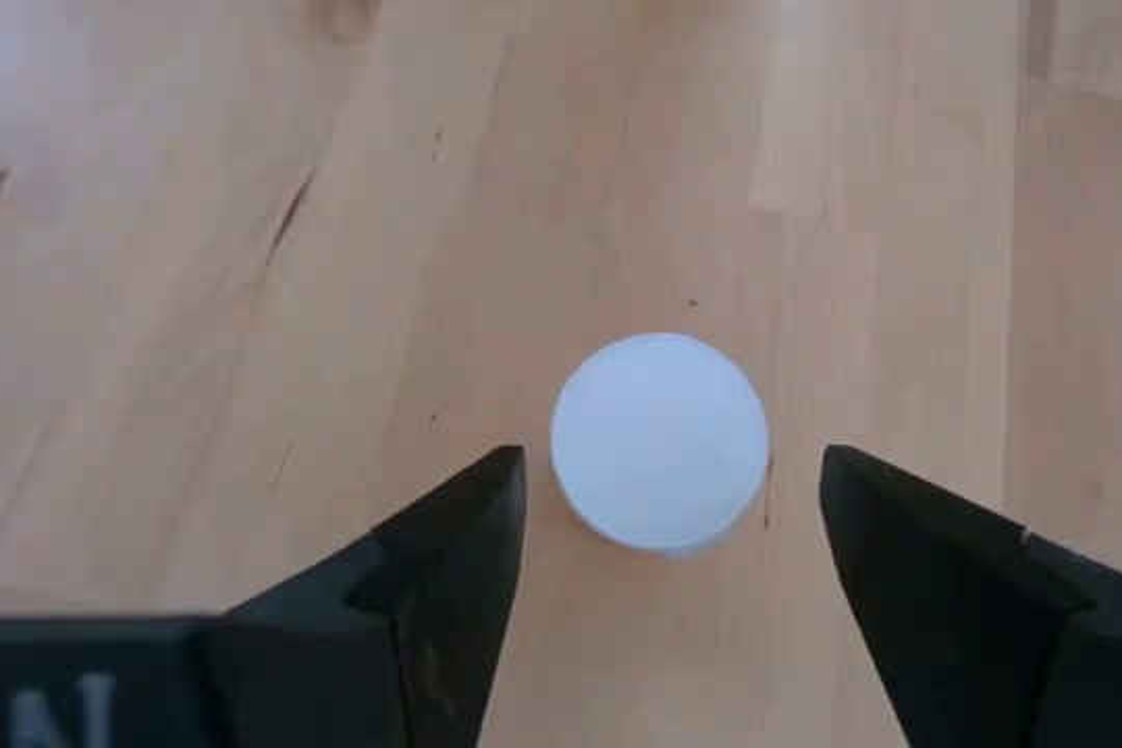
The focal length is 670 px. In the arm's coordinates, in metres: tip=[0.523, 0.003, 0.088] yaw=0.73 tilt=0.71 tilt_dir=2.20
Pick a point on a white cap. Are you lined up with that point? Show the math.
White cap: at (659, 426)
Where the gripper would land if lowered straight down: (657, 506)
Gap right in the picture ≈ 0.001 m
Gap up in the picture ≈ 0.016 m
Picture right, in the arm's axes = (cos(yaw), sin(yaw)) = (cos(0.73), sin(0.73)) = (0.745, 0.667)
Picture up, in the arm's axes = (-sin(yaw), cos(yaw)) = (-0.667, 0.745)
Move = gap right · picture right + gap up · picture up = 0.001 · (0.745, 0.667) + 0.016 · (-0.667, 0.745) = (-0.010, 0.013) m
Target = tip + move = (0.523, 0.003) + (-0.010, 0.013) = (0.513, 0.016) m
Distance to move = √((-0.010)² + 0.013²) = 0.016 m
Lined up (within 0.02 m)? 0.016 < 0.02, so yes
